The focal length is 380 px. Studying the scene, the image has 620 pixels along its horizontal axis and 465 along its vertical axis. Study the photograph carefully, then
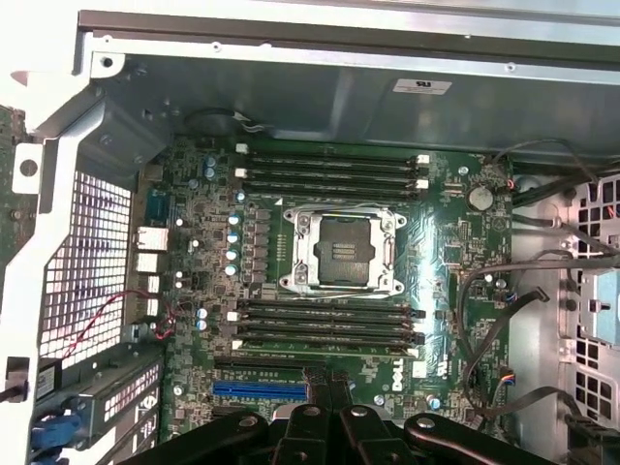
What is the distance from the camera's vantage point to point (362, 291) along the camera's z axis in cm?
31.9

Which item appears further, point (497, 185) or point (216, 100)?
point (497, 185)

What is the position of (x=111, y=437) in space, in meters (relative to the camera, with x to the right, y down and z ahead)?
(-0.122, 0.124, 0.233)

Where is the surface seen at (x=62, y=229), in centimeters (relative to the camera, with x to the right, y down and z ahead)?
(-12.0, -0.4, 18.4)

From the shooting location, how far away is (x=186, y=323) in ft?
1.04

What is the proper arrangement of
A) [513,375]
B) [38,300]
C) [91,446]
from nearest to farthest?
[38,300]
[91,446]
[513,375]

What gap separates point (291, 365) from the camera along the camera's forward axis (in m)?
0.31

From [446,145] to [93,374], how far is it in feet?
1.02

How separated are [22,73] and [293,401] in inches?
11.02

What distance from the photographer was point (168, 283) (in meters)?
0.32

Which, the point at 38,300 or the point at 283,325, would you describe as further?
the point at 283,325

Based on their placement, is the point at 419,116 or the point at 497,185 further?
the point at 497,185

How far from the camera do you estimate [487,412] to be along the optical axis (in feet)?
1.01

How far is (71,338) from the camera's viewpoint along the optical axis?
0.684 feet

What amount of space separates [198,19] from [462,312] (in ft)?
0.91

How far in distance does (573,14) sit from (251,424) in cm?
44.1

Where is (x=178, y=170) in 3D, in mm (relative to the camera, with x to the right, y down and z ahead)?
(-111, -56, 325)

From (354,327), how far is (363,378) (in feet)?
0.14

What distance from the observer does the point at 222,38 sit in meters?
0.18

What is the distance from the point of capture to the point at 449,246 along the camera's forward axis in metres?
0.33

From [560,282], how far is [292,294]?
0.24 metres

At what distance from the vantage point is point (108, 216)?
25.2 centimetres

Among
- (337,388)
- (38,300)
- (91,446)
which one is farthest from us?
(91,446)
